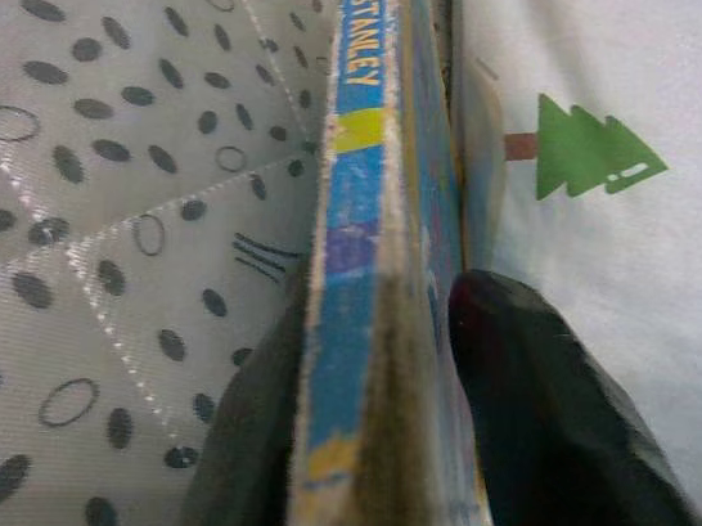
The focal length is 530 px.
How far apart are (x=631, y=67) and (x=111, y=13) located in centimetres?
17.3

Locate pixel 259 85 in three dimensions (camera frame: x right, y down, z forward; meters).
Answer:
(-0.028, -0.054, 0.156)

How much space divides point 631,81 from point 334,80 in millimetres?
149

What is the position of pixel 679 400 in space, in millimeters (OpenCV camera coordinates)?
(104, 44, 160)

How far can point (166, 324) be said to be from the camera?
0.116 m

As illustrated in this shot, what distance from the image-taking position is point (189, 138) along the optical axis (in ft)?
0.434

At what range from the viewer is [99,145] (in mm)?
115

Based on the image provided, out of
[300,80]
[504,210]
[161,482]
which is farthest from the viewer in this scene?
[504,210]

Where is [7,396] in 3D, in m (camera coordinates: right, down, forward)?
(-0.060, 0.023, 0.093)

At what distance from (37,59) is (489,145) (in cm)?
15.9

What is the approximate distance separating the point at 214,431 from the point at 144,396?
0.162ft

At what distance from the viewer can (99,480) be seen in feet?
0.331

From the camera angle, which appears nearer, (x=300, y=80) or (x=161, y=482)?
(x=161, y=482)

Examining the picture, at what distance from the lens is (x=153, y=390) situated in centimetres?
11.1

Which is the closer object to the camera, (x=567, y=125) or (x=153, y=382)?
(x=153, y=382)

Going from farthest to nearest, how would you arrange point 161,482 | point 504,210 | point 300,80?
point 504,210
point 300,80
point 161,482

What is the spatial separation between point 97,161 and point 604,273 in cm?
15.3

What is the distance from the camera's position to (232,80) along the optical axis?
0.485 ft

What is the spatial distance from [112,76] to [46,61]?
1.3 centimetres

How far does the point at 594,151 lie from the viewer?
0.182 metres

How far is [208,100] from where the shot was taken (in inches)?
5.51

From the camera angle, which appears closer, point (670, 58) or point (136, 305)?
point (136, 305)

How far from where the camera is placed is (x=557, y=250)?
18.4 cm
